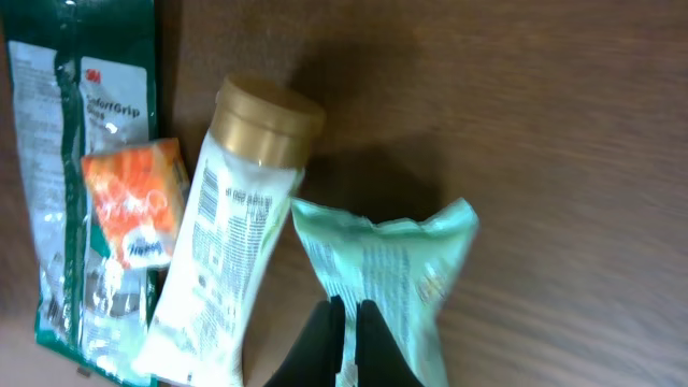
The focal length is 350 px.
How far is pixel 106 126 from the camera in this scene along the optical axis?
0.23m

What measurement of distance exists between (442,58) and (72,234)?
0.28m

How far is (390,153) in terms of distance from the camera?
0.554 feet

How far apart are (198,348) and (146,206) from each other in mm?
87

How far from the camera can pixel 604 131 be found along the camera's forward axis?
134mm

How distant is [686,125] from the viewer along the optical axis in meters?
0.12

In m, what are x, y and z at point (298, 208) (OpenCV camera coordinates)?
(-0.020, 0.007, 0.161)

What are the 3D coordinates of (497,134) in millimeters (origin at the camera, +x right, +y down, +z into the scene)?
(67, -25, 149)

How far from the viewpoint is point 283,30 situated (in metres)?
0.18

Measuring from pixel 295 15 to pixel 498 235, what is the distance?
0.474ft

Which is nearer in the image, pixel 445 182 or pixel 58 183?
pixel 445 182

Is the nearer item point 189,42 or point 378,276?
point 378,276

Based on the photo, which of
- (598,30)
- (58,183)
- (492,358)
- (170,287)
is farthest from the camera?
(58,183)

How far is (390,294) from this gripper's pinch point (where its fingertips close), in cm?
4.3

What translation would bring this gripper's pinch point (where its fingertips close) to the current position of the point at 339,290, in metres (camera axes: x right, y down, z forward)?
(-0.001, 0.006, 0.050)

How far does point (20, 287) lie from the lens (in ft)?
1.12

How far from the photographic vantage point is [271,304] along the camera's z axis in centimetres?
21.8

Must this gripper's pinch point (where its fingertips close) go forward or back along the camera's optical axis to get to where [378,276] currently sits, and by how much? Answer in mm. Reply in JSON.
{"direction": "forward", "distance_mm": 40}

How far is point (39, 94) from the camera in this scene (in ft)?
0.80

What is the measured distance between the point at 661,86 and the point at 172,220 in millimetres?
236

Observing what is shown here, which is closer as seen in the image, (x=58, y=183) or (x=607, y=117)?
(x=607, y=117)

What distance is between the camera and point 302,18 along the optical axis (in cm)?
17.3

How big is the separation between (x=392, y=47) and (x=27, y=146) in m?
0.28

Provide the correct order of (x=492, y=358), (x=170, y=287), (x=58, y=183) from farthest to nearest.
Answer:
(x=58, y=183), (x=170, y=287), (x=492, y=358)

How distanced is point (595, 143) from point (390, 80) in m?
0.09

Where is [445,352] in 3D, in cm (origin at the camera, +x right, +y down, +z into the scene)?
(5.4, 8.2, 17.8)

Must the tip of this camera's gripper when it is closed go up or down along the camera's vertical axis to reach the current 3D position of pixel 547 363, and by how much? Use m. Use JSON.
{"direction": "down", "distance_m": 0.044}
